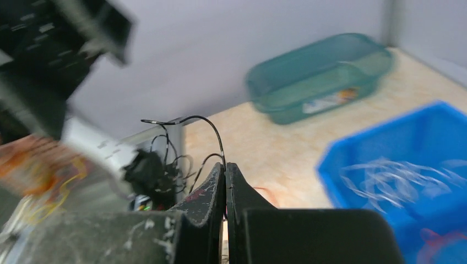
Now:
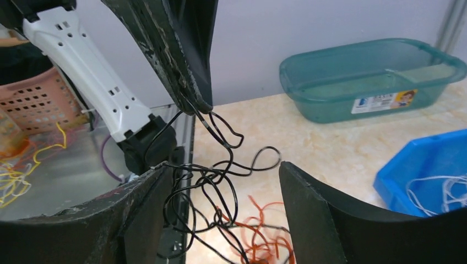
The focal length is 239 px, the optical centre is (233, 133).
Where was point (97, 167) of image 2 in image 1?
[112, 190]
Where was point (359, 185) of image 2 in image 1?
[310, 176]
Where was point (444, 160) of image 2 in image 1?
[362, 151]
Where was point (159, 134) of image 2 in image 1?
[148, 162]
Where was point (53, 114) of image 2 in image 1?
[66, 152]
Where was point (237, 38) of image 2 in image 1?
[204, 61]
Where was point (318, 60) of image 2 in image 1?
[279, 65]
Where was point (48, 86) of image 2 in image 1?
hidden
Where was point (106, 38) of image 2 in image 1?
[97, 83]
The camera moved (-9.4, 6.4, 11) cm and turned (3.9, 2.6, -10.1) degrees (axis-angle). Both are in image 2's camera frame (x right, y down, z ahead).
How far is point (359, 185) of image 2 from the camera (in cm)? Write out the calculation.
Match in image 1: (310, 176)
Lens distortion: small
Corrected for the turn = (310, 176) rotated by (-3.9, -2.6, 10.1) degrees = (289, 204)
Shift in x = 289 − 359 = -70 px
Pixels from centre = 289 − 233 = 56 px
Depth = (focal length × move right − pixels from centre × move ahead) ÷ shift = (239 × (-9.4) − 56 × 11) ÷ (-70) = (-2246.6 − 616) ÷ (-70) = -2862.6 ÷ (-70) = 40.9 cm
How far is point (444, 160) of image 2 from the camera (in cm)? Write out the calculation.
Match in image 1: (362, 151)
Lens distortion: small
Corrected for the turn = (362, 151) rotated by (-3.9, -2.6, 10.1) degrees = (343, 188)
Shift in x = 343 − 444 = -101 px
Pixels from centre = 343 − 233 = 110 px
Depth = (focal length × move right − pixels from centre × move ahead) ÷ shift = (239 × (-9.4) − 110 × 11) ÷ (-101) = (-2246.6 − 1210) ÷ (-101) = -3456.6 ÷ (-101) = 34.2 cm
